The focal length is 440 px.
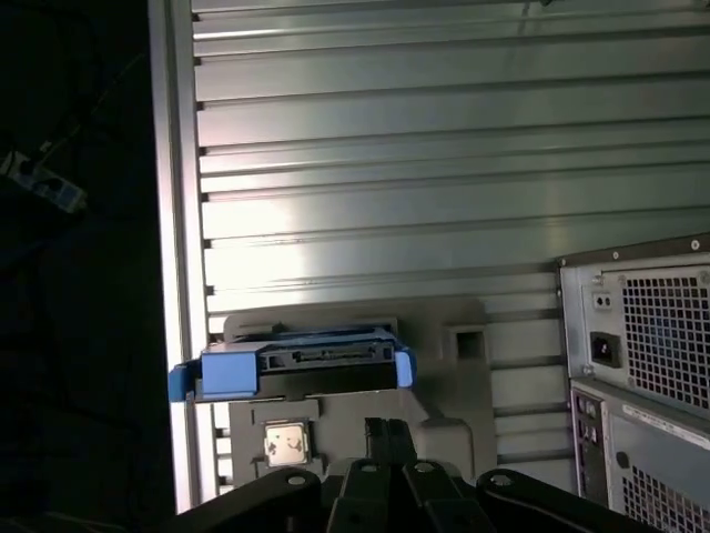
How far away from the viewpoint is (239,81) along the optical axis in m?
0.377

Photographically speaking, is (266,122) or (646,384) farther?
(266,122)

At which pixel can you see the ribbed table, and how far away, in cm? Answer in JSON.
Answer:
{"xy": [389, 167], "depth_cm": 37.7}

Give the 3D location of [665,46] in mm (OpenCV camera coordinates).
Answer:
(275, -201, 385)

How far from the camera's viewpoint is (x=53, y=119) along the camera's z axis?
3.931 ft

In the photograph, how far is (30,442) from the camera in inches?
45.83

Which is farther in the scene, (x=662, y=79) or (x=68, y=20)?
(x=68, y=20)

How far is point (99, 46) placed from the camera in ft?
3.992

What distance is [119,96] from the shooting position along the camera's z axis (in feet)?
3.978

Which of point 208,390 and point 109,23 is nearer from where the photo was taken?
point 208,390

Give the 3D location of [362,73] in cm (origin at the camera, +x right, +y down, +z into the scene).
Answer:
(0.6, -17.2, 38.0)

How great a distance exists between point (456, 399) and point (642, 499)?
0.455ft

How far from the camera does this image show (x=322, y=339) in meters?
0.254

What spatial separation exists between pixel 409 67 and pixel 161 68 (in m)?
0.215

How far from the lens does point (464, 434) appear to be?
0.225 meters

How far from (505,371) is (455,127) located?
8.42 inches

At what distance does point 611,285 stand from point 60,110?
1412 mm

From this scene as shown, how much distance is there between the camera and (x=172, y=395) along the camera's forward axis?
20.5 cm
